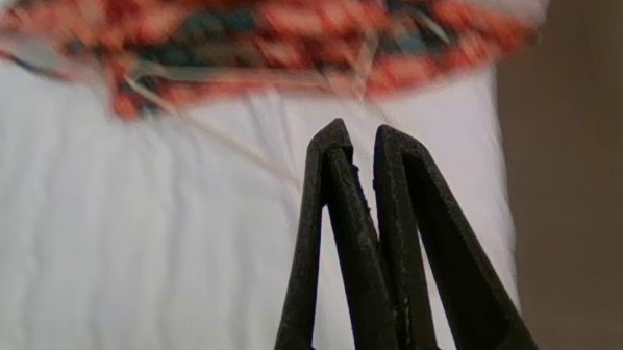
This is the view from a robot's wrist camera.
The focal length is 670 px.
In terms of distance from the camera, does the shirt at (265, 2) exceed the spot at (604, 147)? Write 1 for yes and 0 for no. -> 0
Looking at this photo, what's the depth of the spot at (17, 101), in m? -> About 0.695m
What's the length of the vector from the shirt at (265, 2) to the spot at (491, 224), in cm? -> About 30.8cm
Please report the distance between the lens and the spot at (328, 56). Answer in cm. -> About 66.9cm
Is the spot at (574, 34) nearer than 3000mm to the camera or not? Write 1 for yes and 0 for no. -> 1
